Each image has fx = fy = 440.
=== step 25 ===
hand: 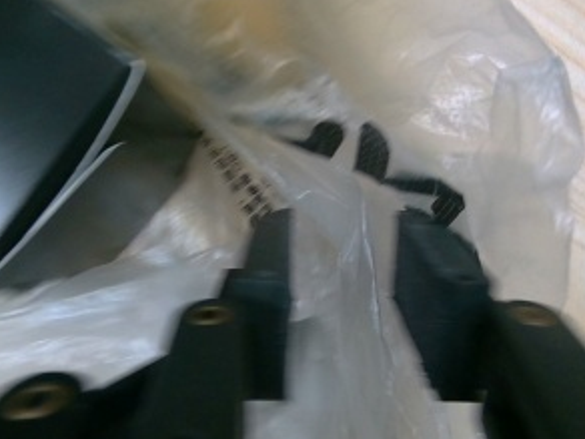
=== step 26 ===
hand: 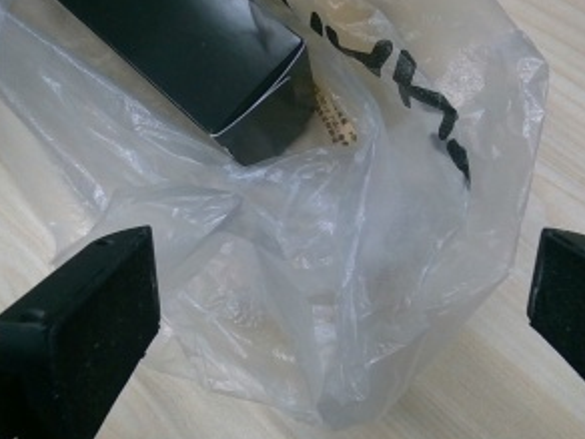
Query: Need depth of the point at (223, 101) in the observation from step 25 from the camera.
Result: Approximately 0.117 meters.
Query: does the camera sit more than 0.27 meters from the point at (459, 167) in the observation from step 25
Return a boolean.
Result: False
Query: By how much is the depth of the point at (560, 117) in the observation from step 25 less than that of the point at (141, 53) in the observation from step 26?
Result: 0.053 meters.
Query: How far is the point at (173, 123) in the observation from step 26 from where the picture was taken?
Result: Approximately 0.215 meters.
